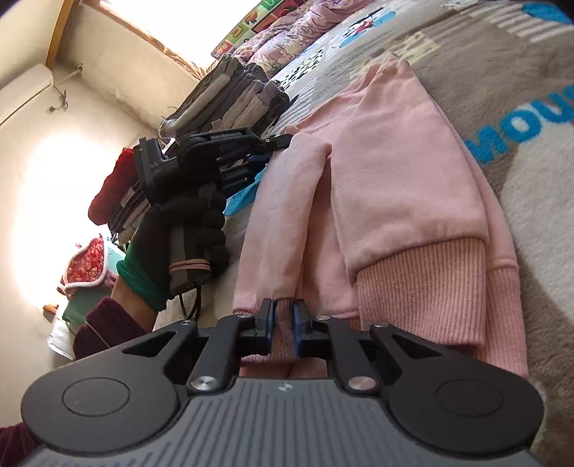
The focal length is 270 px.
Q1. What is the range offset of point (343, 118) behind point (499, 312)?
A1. 18.5 cm

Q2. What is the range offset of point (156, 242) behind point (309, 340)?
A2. 16.1 cm

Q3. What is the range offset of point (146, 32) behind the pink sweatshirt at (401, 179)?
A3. 123.1 cm

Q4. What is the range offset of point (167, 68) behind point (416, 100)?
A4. 147.4 cm

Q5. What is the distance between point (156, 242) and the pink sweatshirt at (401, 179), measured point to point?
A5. 22.6 cm

